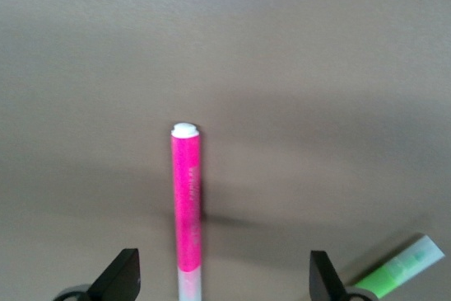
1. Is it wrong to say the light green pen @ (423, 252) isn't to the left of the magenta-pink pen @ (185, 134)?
no
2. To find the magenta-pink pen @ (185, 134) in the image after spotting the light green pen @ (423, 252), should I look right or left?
left
